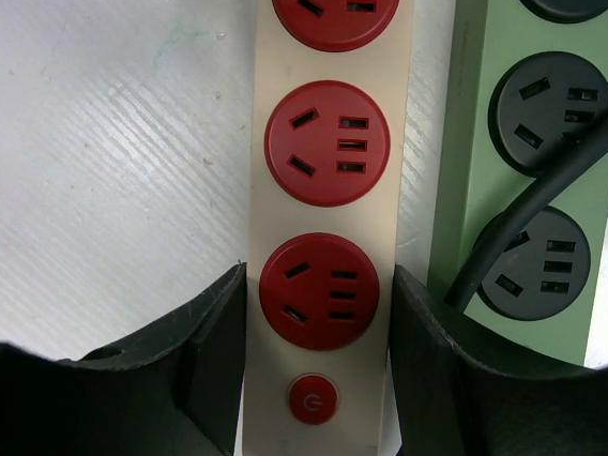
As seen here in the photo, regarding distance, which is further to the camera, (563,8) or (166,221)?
(166,221)

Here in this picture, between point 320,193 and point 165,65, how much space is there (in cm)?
7.6

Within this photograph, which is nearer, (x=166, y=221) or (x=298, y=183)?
(x=298, y=183)

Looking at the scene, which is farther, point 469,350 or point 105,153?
point 105,153

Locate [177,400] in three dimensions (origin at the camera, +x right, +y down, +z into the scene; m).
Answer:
(-0.020, 0.027, 0.068)

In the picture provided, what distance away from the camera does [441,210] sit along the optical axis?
14.6 centimetres

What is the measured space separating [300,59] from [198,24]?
0.166 feet

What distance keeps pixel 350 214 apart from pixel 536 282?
61 mm

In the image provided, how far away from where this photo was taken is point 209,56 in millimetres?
148

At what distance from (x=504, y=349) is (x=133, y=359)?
2.56 inches

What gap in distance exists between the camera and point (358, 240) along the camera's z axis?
4.97 inches

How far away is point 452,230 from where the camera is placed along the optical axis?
5.34 inches

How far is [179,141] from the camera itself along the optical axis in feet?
0.501

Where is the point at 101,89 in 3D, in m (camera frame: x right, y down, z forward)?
(-0.072, -0.049, 0.151)

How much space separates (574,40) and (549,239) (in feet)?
0.193

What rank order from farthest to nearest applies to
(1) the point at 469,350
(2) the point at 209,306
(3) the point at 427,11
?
1. (3) the point at 427,11
2. (2) the point at 209,306
3. (1) the point at 469,350

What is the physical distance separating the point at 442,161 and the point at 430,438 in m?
0.098

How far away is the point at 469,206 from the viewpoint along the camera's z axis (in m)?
0.126

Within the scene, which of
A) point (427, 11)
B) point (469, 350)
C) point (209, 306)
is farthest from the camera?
point (427, 11)

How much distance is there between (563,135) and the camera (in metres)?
0.121

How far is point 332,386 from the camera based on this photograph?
0.130 metres

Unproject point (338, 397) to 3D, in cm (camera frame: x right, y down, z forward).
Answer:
(1.1, 5.3, 13.2)

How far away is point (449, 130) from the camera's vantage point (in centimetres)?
14.3
